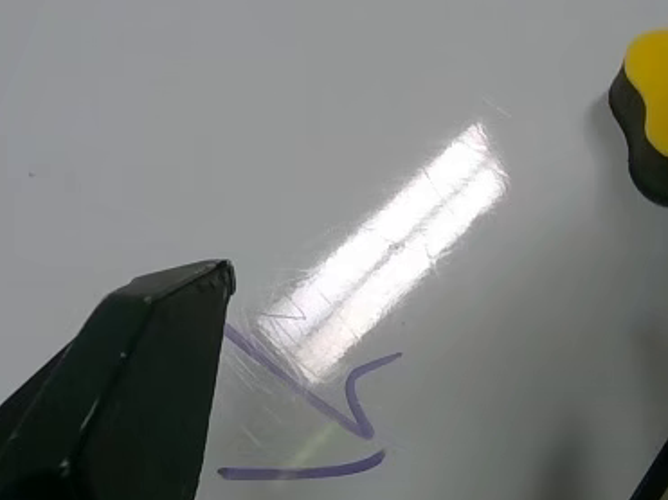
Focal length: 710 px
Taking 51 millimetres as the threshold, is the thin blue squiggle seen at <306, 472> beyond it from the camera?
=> yep
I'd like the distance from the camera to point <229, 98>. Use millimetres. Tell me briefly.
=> Close to 155 millimetres.
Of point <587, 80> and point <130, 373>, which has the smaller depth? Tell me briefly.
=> Going with point <130, 373>.
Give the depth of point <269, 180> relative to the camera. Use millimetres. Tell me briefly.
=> 147 millimetres.
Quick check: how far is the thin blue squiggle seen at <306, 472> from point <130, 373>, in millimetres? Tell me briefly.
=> The distance is about 61 millimetres.
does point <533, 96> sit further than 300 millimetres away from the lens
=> nope
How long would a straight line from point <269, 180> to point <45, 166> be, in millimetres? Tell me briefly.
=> Roughly 43 millimetres.
